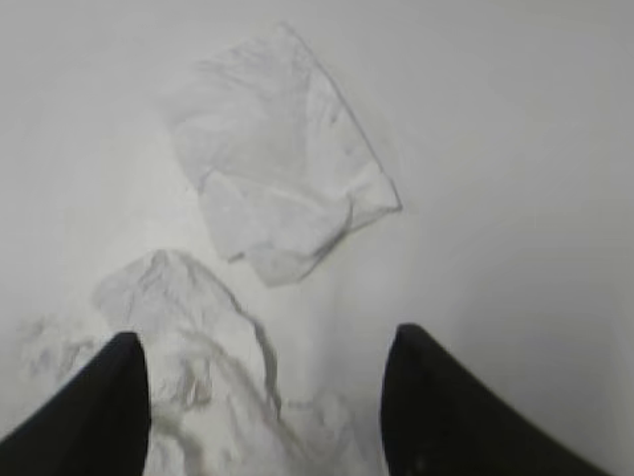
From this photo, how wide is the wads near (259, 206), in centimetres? 7.2 cm
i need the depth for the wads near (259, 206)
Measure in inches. 10.2 in
